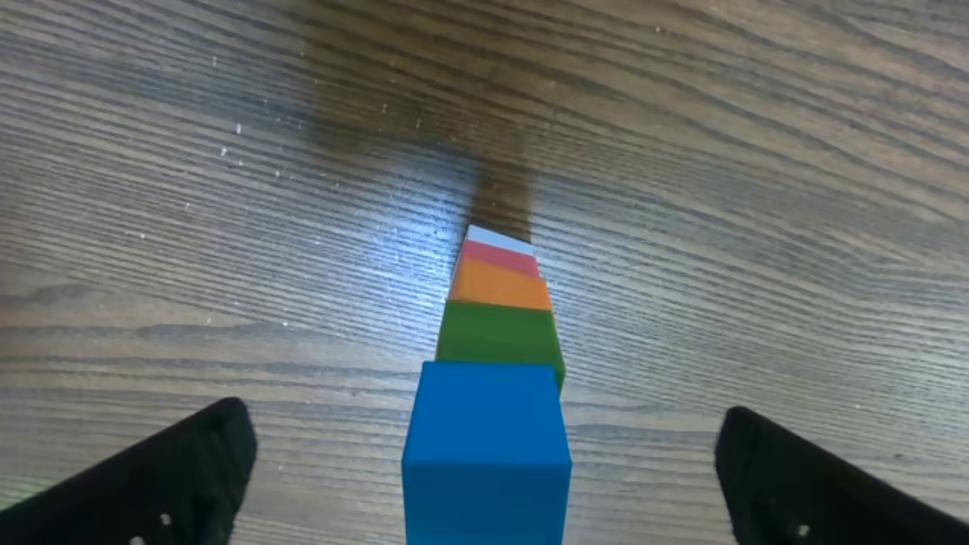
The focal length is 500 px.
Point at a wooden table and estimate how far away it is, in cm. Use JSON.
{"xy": [180, 180], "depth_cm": 18.7}
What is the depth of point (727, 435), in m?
0.09
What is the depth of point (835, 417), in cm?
23.0
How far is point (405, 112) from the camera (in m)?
0.18
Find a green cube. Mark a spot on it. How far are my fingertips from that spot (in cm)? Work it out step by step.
Where the fingertips would meet: at (487, 424), depth ≈ 9.8 cm
Green cube: at (497, 329), depth ≈ 11.5 cm
Forward = object depth - fingertip depth = 11.5 - 9.8 = 1.7 cm
Right of the fingertips ≈ 0.2 cm
Down from the fingertips ≈ -1.7 cm
Straight-line distance = √(forward² + right² + down²) = √(1.7² + 0.2² + (-1.7)²) = 2.4 cm
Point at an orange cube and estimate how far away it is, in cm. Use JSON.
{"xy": [497, 283], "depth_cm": 13.1}
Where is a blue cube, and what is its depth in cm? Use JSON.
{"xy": [485, 439], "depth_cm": 8.9}
